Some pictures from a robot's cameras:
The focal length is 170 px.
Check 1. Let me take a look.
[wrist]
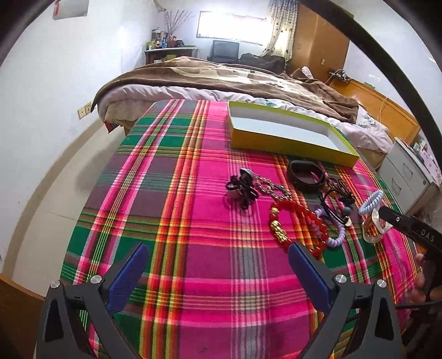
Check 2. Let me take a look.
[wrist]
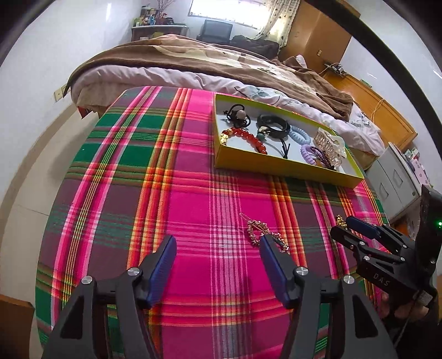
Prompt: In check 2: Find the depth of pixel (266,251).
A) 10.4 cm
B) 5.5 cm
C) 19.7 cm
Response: A)

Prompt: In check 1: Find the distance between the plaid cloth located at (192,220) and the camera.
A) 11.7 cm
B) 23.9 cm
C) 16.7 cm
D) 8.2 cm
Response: C)

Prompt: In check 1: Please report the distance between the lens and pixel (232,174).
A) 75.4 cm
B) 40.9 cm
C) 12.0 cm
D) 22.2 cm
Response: D)

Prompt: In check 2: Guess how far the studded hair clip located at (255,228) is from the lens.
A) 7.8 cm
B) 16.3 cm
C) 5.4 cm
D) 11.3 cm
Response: B)

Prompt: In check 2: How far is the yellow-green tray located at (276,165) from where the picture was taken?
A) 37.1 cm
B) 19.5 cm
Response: B)

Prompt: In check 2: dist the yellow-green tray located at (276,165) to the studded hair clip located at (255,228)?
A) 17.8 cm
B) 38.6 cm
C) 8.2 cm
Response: C)

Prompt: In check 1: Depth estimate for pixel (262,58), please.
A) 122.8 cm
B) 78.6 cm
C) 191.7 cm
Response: C)

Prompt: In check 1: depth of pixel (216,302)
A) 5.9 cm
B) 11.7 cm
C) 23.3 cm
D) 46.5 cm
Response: B)

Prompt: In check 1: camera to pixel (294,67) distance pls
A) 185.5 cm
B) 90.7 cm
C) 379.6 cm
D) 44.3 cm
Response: A)

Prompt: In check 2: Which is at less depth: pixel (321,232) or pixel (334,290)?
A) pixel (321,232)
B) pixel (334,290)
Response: B)

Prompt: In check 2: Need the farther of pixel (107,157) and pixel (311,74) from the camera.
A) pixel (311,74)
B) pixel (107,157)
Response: A)

